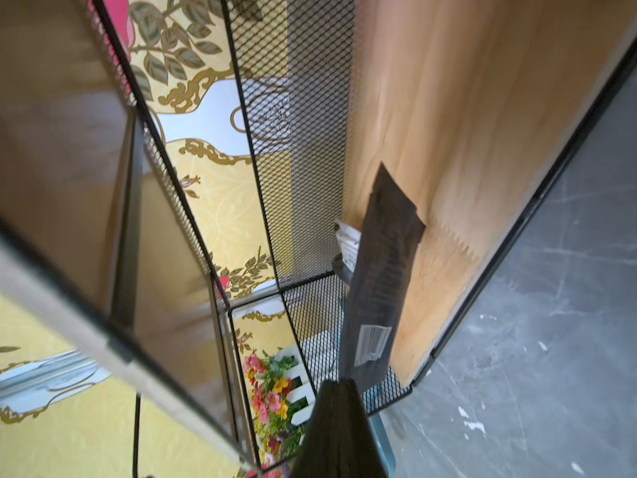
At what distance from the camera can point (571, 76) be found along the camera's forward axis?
84mm

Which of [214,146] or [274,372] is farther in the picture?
[274,372]

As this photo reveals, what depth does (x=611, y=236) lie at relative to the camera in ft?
0.30

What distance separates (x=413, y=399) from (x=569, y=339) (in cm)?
19.8

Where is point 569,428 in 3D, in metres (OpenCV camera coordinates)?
(0.124, 0.088, 0.125)

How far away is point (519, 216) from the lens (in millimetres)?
119

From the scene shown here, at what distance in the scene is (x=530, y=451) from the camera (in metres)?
0.15

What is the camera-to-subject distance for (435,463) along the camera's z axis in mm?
266

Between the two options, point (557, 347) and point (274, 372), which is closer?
point (557, 347)

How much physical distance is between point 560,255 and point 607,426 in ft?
0.24

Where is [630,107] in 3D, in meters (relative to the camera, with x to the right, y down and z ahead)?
(0.100, -0.039, 0.081)

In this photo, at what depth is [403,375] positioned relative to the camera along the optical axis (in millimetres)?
258

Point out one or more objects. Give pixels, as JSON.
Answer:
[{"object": "dark tea bag", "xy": [381, 269]}]

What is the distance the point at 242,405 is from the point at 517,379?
8.01 inches

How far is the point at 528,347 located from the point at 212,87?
0.45m

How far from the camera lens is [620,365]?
0.10 m

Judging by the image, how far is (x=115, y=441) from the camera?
2.082 feet

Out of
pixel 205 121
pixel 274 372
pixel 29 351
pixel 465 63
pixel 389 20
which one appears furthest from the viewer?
pixel 29 351
